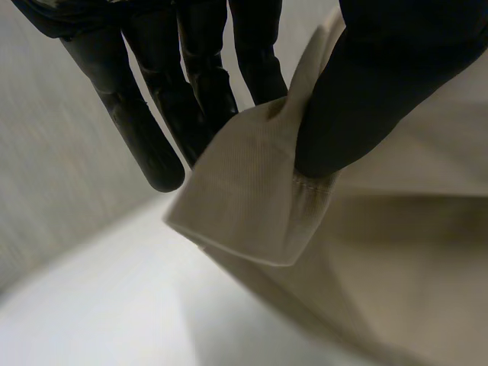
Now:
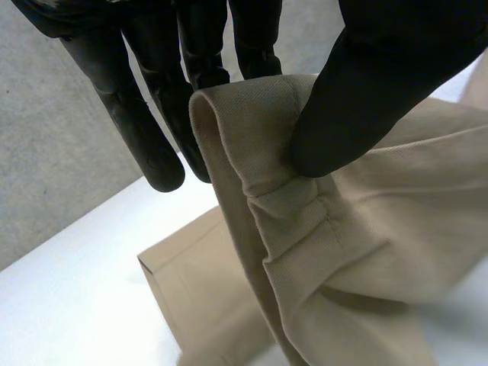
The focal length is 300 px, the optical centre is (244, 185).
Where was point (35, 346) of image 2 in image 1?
[99, 336]
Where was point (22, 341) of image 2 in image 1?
[86, 325]
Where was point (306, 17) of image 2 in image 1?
out of view
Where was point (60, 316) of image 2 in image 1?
[132, 300]
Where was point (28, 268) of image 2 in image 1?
[105, 234]
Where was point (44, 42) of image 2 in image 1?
out of view
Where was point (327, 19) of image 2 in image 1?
out of view
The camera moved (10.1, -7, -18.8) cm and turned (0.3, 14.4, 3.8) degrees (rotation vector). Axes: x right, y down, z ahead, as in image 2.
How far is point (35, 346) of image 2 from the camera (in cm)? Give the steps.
Same point in image 1: (99, 336)
Lens distortion: small
With the camera's turn undone = (99, 336) rotated by (-0.3, -14.4, -3.8) degrees = (3, 378)
Disparity in x = 3 - 35 = -32 px
Pixels from centre = 3 - 244 = -241 px
Depth = (focal length * move right - pixels from centre * move ahead) / disparity = (300 * 10.1 - (-241) * (-18.8)) / (-32) = (3030 - 4530.8) / (-32) = -1500.8 / (-32) = 46.9 cm
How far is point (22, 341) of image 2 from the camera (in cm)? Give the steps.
Same point in image 1: (86, 325)
Lens distortion: small
With the camera's turn undone = (86, 325) rotated by (-0.3, -14.4, -3.8) degrees = (-16, 369)
Disparity in x = -16 - 22 = -38 px
Pixels from centre = -16 - 244 = -260 px
Depth = (focal length * move right - pixels from centre * move ahead) / disparity = (300 * 10.1 - (-260) * (-18.8)) / (-38) = (3030 - 4888) / (-38) = -1858 / (-38) = 48.9 cm
